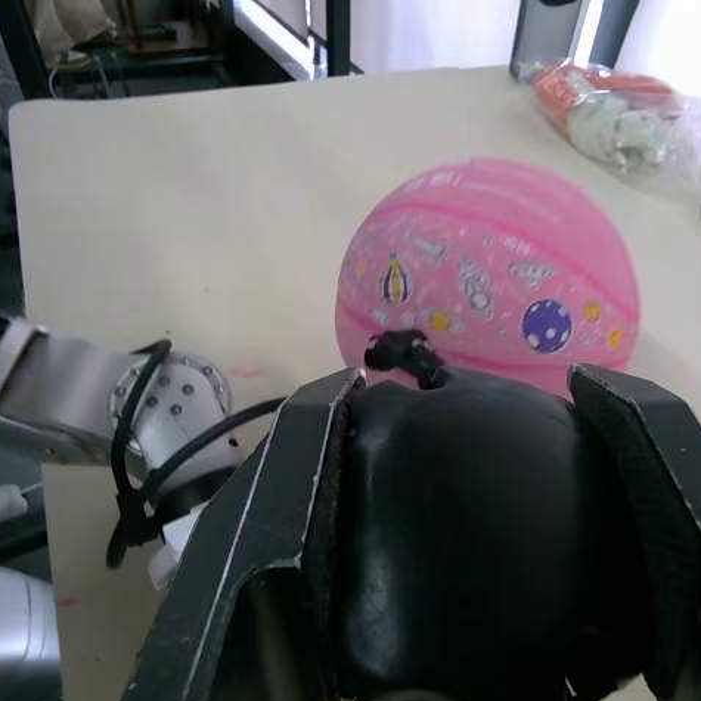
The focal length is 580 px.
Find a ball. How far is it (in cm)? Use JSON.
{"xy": [489, 254], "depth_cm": 27.5}
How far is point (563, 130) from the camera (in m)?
0.720
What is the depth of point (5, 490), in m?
0.980
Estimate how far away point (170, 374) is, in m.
0.284
